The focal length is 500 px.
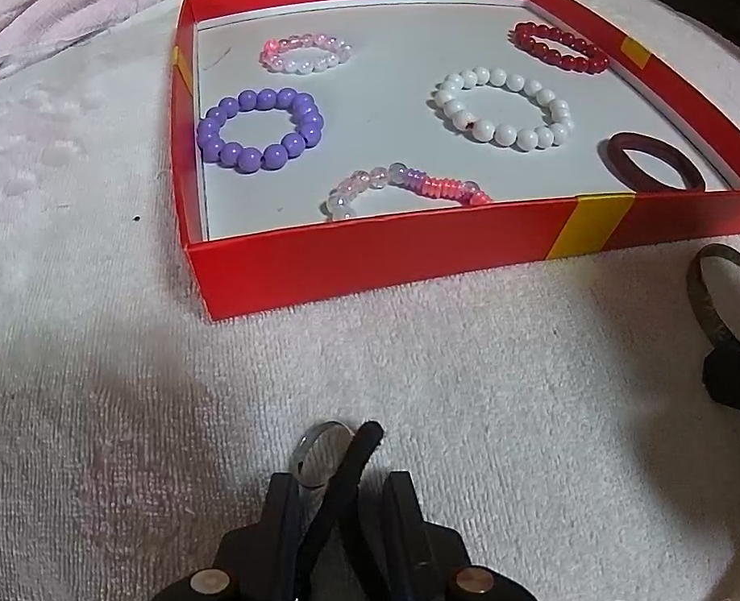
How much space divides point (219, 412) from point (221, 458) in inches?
0.53

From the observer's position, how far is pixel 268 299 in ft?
0.465

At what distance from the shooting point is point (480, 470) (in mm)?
120

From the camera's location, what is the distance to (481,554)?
0.351ft

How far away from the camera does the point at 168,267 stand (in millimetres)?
161

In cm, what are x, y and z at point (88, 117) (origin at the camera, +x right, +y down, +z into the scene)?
(-15.1, -10.6, 22.8)

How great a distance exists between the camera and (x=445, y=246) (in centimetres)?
14.5

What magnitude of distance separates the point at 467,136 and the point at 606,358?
111 mm

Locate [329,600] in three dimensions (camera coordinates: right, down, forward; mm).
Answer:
(-9, 69, 99)

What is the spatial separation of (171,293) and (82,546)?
8.4 centimetres

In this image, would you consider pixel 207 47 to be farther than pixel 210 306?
Yes

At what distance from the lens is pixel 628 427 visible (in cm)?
12.8

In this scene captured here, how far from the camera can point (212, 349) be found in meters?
0.139

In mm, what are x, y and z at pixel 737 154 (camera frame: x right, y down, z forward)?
(195, -84, 201)

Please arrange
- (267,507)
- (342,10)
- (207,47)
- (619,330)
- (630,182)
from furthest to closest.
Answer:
(342,10)
(207,47)
(630,182)
(619,330)
(267,507)

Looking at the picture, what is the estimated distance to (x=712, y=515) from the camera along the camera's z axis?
4.37 inches

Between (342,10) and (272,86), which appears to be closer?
(272,86)

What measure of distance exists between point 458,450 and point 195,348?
0.080 meters

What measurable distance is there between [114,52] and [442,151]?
0.846 feet

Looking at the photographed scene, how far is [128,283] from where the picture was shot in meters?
0.156

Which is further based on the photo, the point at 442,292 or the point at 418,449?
the point at 442,292

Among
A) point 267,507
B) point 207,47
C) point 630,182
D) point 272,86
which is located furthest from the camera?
point 207,47

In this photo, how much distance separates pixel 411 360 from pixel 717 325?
4.65 inches
